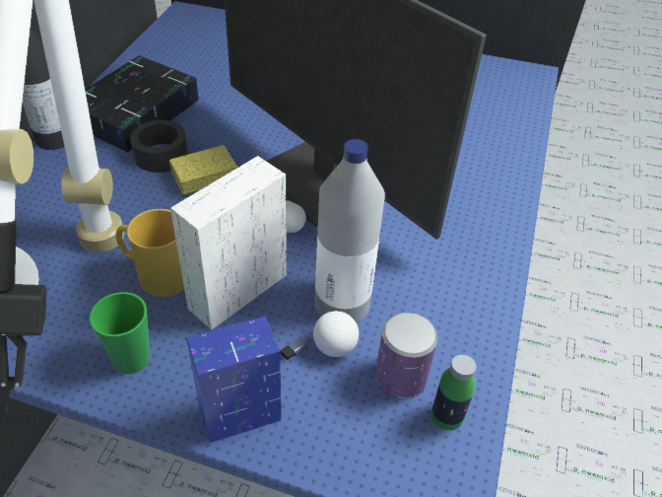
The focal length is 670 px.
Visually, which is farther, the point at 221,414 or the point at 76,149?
the point at 76,149

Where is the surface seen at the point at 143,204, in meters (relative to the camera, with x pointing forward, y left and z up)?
(1.213, 0.344, 0.080)

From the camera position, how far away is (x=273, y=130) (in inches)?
54.49

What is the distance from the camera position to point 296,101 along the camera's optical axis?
1202mm

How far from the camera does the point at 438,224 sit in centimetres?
105.5

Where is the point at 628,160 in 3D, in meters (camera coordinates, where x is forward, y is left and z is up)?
(2.735, -1.175, 0.349)

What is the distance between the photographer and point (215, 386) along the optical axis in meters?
0.805

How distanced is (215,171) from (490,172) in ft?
1.729

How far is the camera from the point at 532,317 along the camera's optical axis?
7.081 feet

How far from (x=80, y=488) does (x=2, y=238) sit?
1.201 metres

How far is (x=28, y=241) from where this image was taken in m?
1.137

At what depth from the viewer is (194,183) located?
1219mm

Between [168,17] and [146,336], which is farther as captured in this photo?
[168,17]

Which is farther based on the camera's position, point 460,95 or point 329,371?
point 329,371

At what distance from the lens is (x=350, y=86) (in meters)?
1.064

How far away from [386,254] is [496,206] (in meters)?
0.246

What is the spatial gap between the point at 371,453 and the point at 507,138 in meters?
0.765

